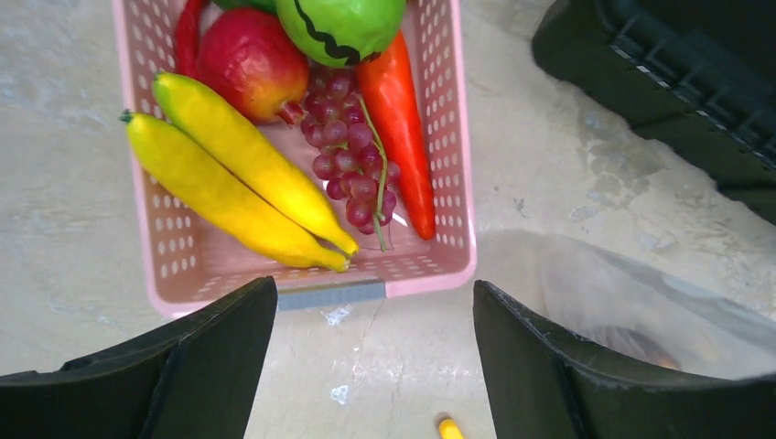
**Question:** Robot, how far are your fingertips from the pink basket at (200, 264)?
**Answer:** About 21.4 cm

**Question:** Give me the fingertip distance to the red pepper at (383, 75).
**Answer:** About 20.0 cm

**Question:** Must the end effector translate rightward to align with the food at (173, 159)?
**Answer:** Nope

